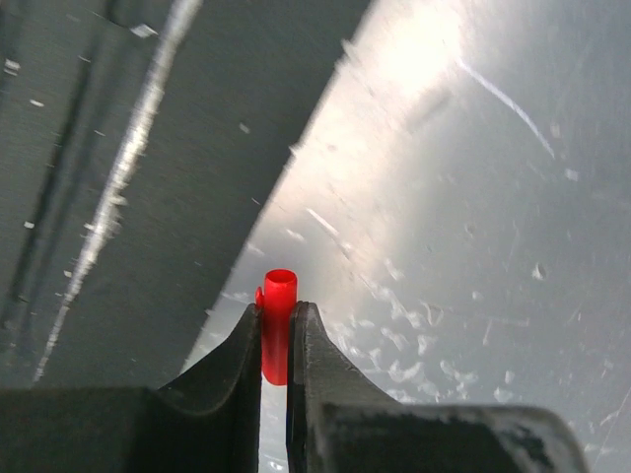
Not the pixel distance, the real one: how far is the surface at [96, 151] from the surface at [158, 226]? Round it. Straight line: 3 centimeters.
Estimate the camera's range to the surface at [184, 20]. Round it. The surface at [184, 20] sits about 12 centimeters away.
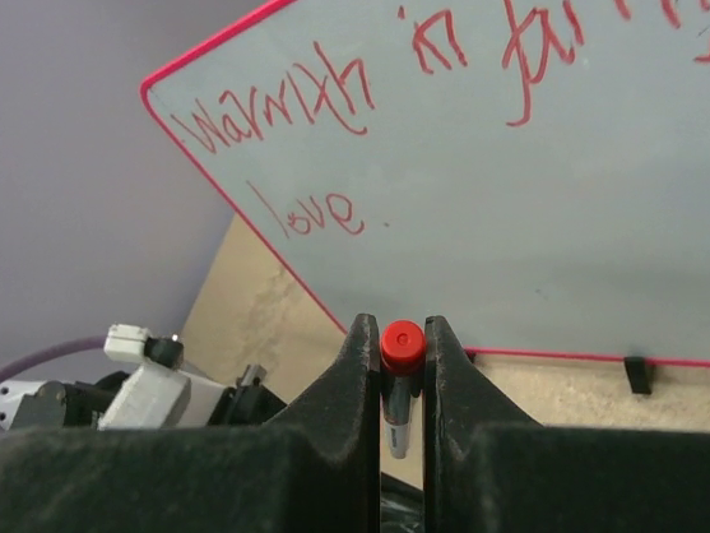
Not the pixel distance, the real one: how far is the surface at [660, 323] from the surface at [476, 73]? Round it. Straight line: 19 centimeters.
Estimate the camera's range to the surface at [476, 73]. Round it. The surface at [476, 73] sits about 26 centimeters away.
